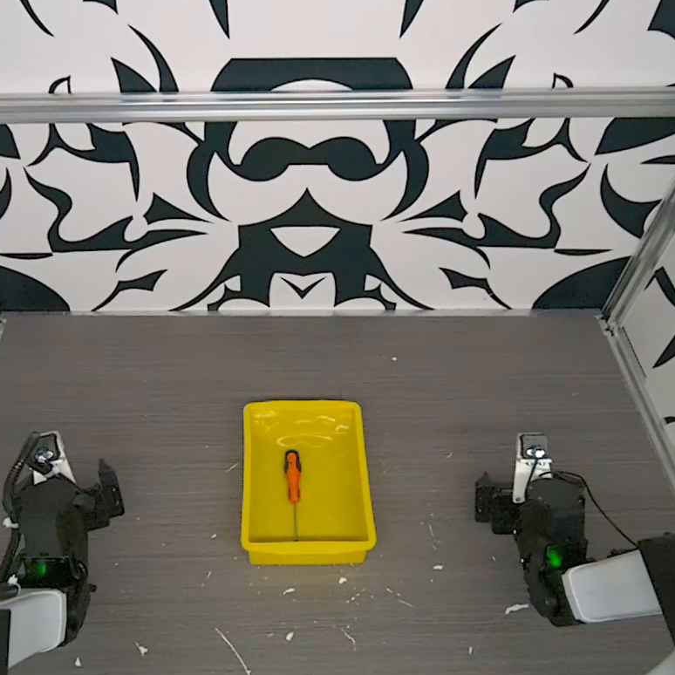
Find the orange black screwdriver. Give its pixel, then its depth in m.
(292, 461), 1.005 m
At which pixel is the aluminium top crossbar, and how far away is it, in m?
(64, 107), 0.956 m
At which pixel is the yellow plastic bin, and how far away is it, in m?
(334, 527), 0.967 m
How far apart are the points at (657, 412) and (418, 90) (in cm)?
69.3
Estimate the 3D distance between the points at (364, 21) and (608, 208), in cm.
53.8
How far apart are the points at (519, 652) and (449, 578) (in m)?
0.124
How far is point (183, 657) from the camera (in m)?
0.849
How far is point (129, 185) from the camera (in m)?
1.073
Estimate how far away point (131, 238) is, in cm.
115.3
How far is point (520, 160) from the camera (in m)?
1.039
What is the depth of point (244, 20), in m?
0.882
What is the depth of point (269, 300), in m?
1.269
